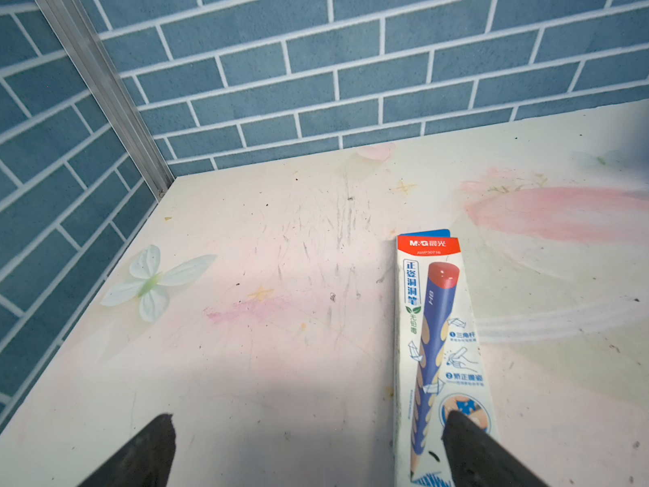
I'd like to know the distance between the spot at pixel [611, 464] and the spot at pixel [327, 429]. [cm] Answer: About 13.7 cm apart.
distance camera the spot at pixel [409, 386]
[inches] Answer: It's about 6.2 in away.
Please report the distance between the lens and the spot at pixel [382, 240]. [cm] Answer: 25.9 cm or so.
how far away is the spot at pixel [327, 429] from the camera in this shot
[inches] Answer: Approximately 6.1 in.
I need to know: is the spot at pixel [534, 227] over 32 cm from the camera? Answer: No.
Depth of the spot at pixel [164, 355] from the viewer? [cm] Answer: Depth: 20.7 cm.
